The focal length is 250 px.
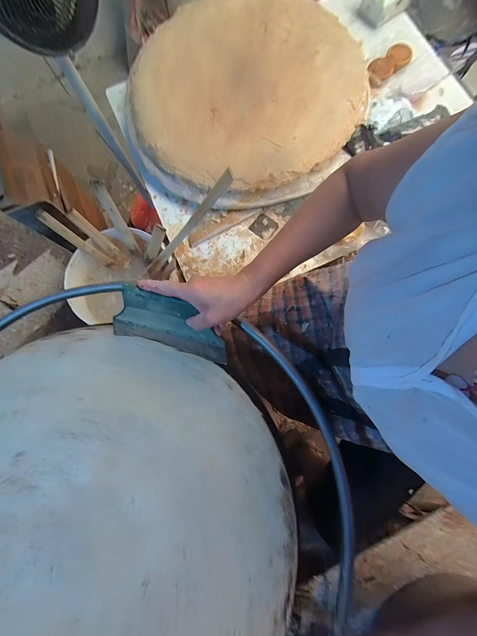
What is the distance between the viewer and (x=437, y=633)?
29.9 cm

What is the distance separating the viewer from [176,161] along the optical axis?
0.646 meters

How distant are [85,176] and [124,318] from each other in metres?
1.605

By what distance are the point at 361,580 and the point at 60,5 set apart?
1460 mm

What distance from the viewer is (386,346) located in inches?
10.66

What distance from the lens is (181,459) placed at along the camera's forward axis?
0.397 m

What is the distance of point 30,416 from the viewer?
1.371 ft

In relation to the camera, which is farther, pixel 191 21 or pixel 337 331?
pixel 191 21

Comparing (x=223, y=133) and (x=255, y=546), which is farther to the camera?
(x=223, y=133)

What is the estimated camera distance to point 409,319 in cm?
24.6

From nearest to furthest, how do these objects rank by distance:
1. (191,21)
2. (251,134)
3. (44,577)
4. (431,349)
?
(431,349), (44,577), (251,134), (191,21)

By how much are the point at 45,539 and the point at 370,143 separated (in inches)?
42.70

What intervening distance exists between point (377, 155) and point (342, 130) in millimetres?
432

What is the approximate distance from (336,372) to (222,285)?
313 millimetres

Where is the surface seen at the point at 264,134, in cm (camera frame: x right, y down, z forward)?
(6.7, -47.8, 63.9)

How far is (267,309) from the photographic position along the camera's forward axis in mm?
530

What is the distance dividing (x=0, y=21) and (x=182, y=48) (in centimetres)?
40.4

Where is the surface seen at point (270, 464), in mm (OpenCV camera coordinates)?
(51, 232, 388)

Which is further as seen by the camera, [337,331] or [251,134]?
[251,134]

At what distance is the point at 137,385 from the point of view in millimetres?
422

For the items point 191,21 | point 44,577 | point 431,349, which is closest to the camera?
point 431,349

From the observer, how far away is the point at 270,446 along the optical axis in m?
0.393

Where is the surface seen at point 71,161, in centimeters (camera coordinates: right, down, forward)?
(-99.9, -93.5, 147.3)
